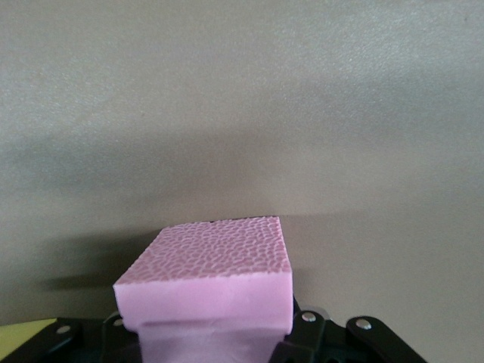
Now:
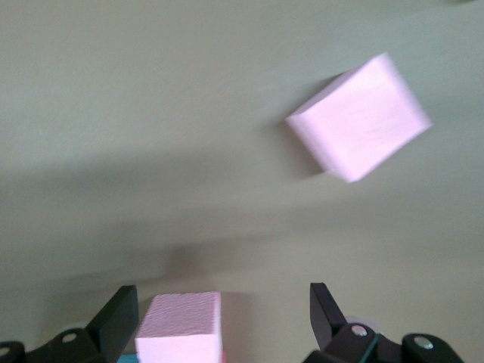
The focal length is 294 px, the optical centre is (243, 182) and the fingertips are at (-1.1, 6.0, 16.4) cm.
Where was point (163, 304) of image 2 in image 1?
[178, 235]
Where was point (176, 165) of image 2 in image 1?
out of view
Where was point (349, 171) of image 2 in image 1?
out of view
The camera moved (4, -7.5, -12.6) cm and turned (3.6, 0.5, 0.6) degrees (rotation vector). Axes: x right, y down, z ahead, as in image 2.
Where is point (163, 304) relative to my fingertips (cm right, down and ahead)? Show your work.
In image 1: (178, 235)
Lens distortion: small
Corrected for the turn = (178, 235) rotated by (-3.6, -0.5, -0.6) degrees = (175, 255)
Parallax in y = 255 - 304 = -49 px
Pixels from centre = 255 - 182 = 73 px
Depth = (focal length × move down - pixels from centre × move ahead) / parallax = (294 × (-7.5) - 73 × (-12.6)) / (-49) = (-2205 - (-919.8)) / (-49) = -1285.2 / (-49) = 26.2 cm
Right of the camera = (x - centre x) × depth / focal length = (163 - 243) × 26.2 / 294 = -7.1 cm
Down from the camera = (y - centre y) × depth / focal length = (304 - 182) × 26.2 / 294 = 10.9 cm
Offset = (right, down, depth) - fingertips = (-7.1, 10.9, 26.2) - (-1.1, 6.0, 16.4) = (-6.0, 4.9, 9.8) cm
Between the fingers? no
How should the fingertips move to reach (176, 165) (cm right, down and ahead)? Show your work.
In image 1: out of view, so can't triangulate
Depth ≈ 25.6 cm
Right of the camera = (x - centre x) × depth / focal length = (176 - 243) × 25.6 / 294 = -5.8 cm
Down from the camera = (y - centre y) × depth / focal length = (165 - 182) × 25.6 / 294 = -1.5 cm
Offset = (right, down, depth) - fingertips = (-5.8, -1.5, 25.6) - (-1.1, 6.0, 16.4) = (-4.7, -7.5, 9.2) cm
Between the fingers? no
